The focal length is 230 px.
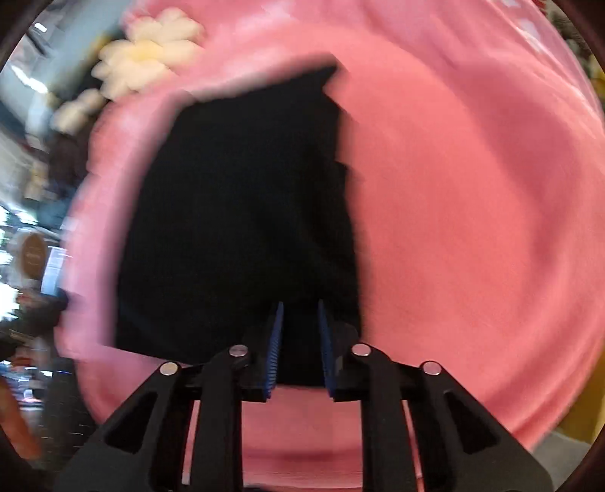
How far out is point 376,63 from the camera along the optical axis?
0.22 m

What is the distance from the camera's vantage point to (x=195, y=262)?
14.6 centimetres

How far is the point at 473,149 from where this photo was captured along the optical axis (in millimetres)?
156

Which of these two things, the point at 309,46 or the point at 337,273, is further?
the point at 309,46

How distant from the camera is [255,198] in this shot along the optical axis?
149 millimetres

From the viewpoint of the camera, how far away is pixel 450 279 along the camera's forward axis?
0.413 feet

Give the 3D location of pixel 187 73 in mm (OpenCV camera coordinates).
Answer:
(-284, -424, 399)

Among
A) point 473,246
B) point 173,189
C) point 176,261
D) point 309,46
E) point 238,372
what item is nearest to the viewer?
point 238,372

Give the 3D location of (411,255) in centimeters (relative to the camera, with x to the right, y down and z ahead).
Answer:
(6.9, 0.6, 13.6)

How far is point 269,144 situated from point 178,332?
0.494 ft

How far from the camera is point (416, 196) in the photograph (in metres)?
0.15

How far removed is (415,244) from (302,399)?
0.12 m

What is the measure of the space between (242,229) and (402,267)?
0.342 ft

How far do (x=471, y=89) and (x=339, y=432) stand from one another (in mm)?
371

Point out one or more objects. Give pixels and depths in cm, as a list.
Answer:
- black cloth (241, 226): 14.7 cm

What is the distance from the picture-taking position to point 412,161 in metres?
0.16

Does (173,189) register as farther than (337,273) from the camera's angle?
Yes

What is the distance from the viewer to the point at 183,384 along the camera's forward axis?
61mm
